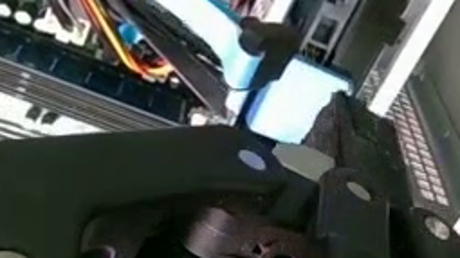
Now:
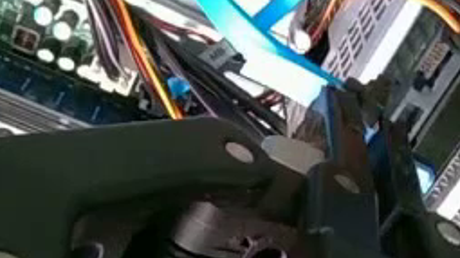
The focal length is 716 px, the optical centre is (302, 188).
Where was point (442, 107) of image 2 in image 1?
[357, 18]
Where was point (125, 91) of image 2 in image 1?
[80, 41]
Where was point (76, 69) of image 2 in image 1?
[33, 22]
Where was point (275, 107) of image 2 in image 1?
hidden
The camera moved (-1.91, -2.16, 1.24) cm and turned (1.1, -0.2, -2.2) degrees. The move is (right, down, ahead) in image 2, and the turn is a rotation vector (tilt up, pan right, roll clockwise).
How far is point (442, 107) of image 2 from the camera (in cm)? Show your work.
Same point in image 1: (357, 18)
Lens distortion: small
With the camera's turn undone = (357, 18) rotated by (-1.1, 0.2, 2.2) degrees = (365, 35)
Disparity in x = 365 − 442 = -77 px
Pixels from centre = 365 − 302 = 63 px
Depth = (focal length × move right − pixels from centre × move ahead) / disparity = (716 × (-1.91) − 63 × 1.24) / (-77) = (-1367.56 − 78.12) / (-77) = -1445.68 / (-77) = 18.8 cm
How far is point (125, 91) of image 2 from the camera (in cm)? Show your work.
Same point in image 1: (80, 41)
Lens distortion: small
With the camera's turn undone = (80, 41) rotated by (-1.1, 0.2, 2.2) degrees = (89, 47)
Disparity in y = 47 − 91 = -44 px
Pixels from centre = 47 − 188 = -141 px
Depth = (focal length × move down − pixels from centre × move ahead) / disparity = (716 × (-2.16) − (-141) × 1.24) / (-44) = (-1546.56 − (-174.84)) / (-44) = -1371.72 / (-44) = 31.2 cm
